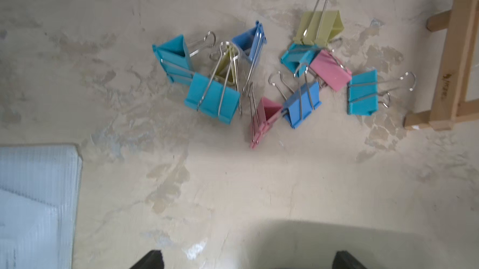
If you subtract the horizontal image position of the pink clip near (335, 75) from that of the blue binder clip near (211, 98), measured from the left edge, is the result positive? no
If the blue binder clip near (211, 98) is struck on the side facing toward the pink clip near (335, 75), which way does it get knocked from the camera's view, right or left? left
